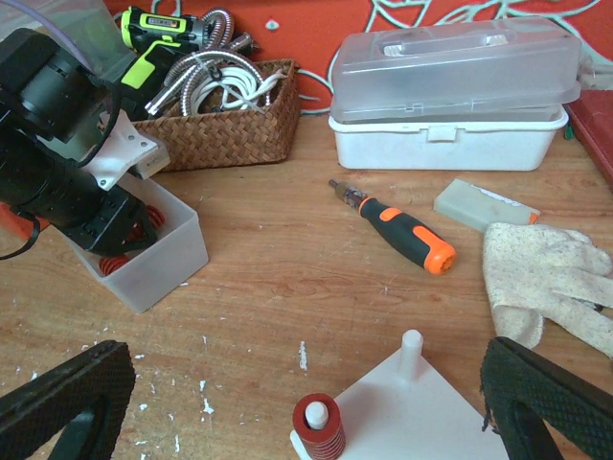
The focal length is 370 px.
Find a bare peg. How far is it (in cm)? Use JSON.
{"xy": [412, 348], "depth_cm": 24.8}
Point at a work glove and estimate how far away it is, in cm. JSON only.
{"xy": [546, 278], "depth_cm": 32.8}
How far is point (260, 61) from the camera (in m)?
0.61
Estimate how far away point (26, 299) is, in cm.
41.6
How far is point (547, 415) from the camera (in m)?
0.07
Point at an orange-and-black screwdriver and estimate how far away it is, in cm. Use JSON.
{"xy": [402, 225], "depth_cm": 37.6}
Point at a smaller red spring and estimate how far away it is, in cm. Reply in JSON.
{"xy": [318, 432], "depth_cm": 22.1}
